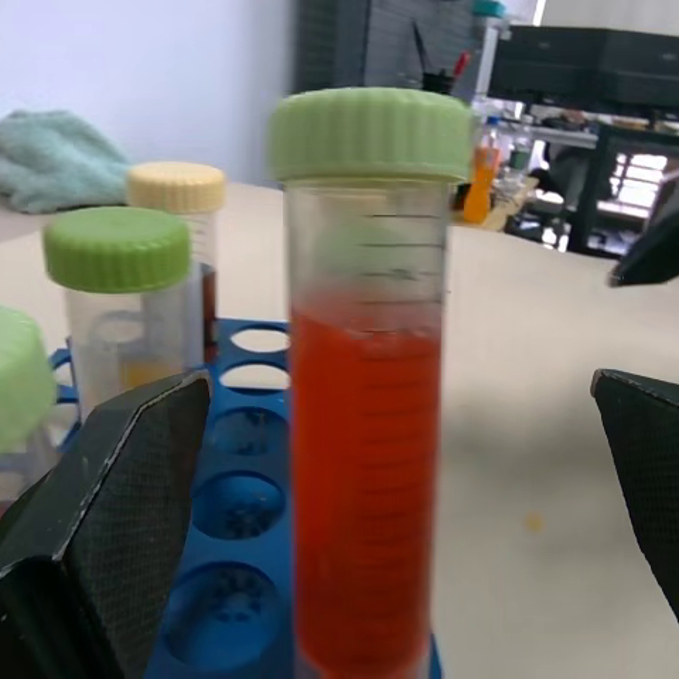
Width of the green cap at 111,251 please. About 3.4 centimetres
